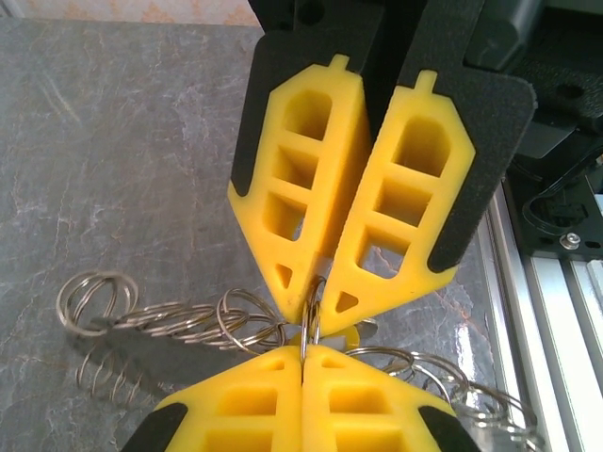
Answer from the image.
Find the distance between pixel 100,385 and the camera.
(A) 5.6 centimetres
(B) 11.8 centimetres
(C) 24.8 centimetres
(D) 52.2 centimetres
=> C
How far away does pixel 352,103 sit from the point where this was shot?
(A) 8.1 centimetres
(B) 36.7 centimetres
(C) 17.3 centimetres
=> A
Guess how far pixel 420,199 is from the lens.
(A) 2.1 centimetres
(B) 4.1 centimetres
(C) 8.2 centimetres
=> C
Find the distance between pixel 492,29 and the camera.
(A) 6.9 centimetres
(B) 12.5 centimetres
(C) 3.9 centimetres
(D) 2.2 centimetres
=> A
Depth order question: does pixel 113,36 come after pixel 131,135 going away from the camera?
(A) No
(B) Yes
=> B
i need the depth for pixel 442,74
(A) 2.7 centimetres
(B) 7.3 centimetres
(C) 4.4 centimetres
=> B
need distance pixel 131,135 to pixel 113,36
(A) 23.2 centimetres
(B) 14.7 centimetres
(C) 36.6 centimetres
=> A
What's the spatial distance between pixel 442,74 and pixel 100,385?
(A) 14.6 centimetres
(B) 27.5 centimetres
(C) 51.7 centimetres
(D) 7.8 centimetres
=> B
